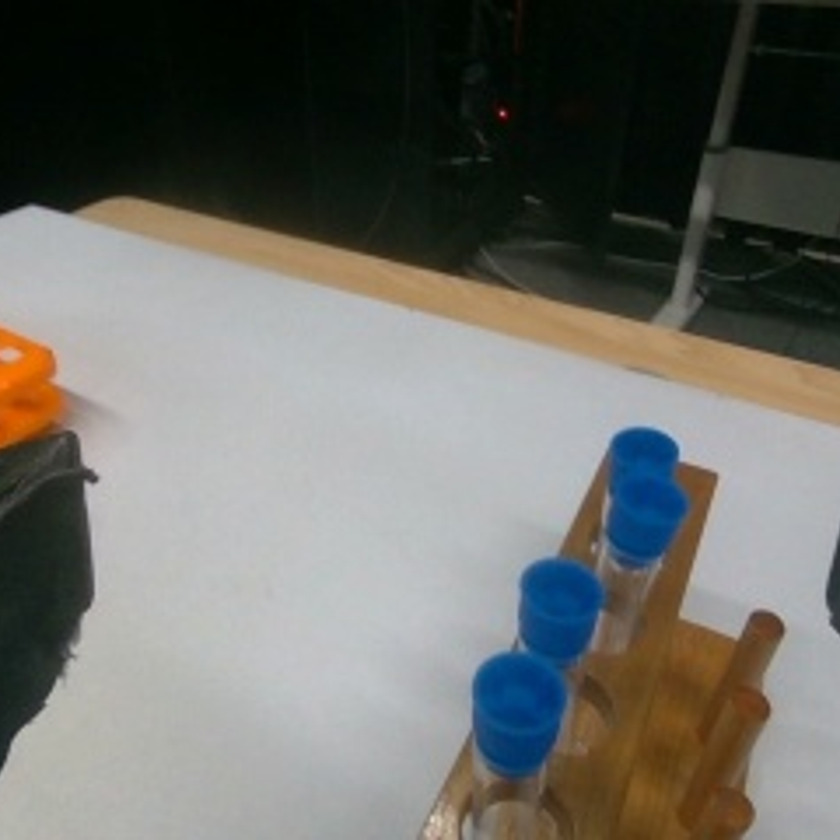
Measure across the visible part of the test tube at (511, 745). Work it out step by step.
True size ≈ 1.3 cm
Endpoints: (474, 744), (551, 748)
Size in pixels = sqrt((551 - 474)^2 + (748 - 744)^2) = 77 px
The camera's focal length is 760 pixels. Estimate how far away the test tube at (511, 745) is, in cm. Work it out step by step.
Depth = focal length * true size / size in pixels = 760 * 1.3 / 77 = 12.8 cm
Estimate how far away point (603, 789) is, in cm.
15.8
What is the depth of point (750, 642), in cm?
20.9
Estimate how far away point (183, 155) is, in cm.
168.5
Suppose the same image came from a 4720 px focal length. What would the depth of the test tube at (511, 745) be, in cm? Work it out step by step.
Depth = focal length * true size / size in pixels = 4720 * 1.3 / 77 = 79.7 cm
